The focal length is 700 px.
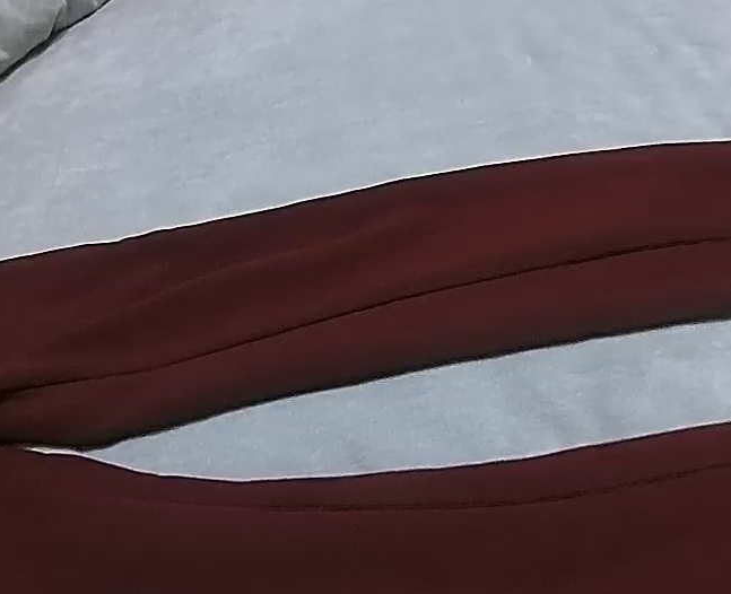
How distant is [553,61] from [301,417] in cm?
36.9

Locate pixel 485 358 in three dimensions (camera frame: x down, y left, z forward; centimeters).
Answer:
(3.1, -6.1, 35.0)

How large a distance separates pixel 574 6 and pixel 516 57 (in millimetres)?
119

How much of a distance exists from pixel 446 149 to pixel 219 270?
17.5 centimetres

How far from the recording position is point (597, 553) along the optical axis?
263 mm

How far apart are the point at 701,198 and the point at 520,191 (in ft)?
0.36

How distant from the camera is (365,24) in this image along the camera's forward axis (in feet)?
2.11

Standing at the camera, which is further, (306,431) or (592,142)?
(592,142)

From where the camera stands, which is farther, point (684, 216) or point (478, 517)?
point (684, 216)

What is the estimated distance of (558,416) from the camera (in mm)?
317

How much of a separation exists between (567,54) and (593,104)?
0.270ft

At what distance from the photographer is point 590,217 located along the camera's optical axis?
1.288ft

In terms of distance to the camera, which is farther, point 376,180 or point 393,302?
point 376,180

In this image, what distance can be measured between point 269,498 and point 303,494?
1.6 centimetres

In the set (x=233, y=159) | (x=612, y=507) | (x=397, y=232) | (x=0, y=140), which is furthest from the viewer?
(x=0, y=140)

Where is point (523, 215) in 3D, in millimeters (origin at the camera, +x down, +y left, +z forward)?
(-50, -92, 407)

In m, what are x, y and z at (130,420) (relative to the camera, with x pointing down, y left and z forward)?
(0.064, 0.131, 0.369)

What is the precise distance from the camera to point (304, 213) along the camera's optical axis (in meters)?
0.46

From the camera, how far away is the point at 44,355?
0.41m

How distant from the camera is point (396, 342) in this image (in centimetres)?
36.4

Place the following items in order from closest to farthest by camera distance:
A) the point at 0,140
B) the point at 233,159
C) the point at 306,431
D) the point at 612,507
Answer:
the point at 612,507 < the point at 306,431 < the point at 233,159 < the point at 0,140

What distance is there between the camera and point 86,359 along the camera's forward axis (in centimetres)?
40.0

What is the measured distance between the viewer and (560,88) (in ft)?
1.68
